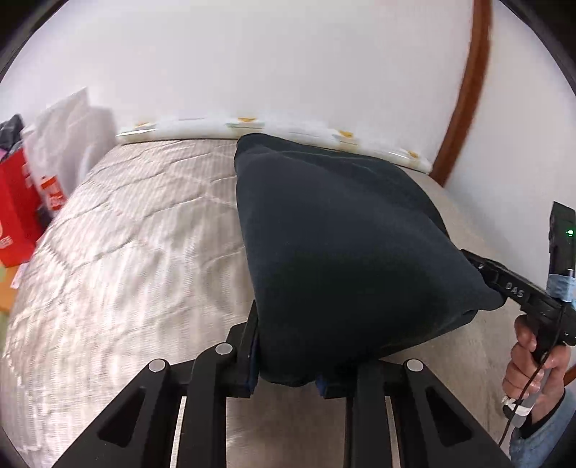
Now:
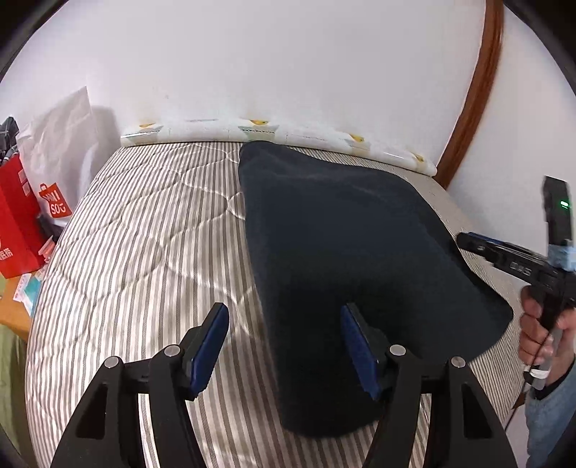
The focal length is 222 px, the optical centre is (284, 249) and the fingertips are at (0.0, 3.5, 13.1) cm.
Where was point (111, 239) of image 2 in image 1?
[97, 219]
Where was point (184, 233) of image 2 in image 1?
[162, 212]
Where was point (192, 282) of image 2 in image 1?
[160, 253]
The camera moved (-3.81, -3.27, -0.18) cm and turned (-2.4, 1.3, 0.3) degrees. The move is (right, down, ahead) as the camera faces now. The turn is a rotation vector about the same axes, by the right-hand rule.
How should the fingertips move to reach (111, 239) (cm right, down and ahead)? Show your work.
Same point in image 1: (97, 219)
Lens distortion: too large to triangulate
Depth by eye ≈ 19.3 cm
Right of the camera ≈ -19.4 cm
Down from the camera ≈ -1.0 cm
Offset = (right, down, depth) − fingertips = (-19.4, -1.0, 19.3) − (0.0, 3.5, 13.1) = (-19.4, -4.5, 6.2) cm
Between the fingers? no
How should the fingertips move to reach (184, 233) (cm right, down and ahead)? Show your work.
Same point in image 1: (162, 212)
Lens distortion: too large to triangulate
Depth by eye ≈ 22.0 cm
Right of the camera ≈ -10.6 cm
Down from the camera ≈ -1.7 cm
Offset = (right, down, depth) − fingertips = (-10.6, -1.7, 22.0) − (0.0, 3.5, 13.1) = (-10.6, -5.2, 8.9) cm
Between the fingers? no
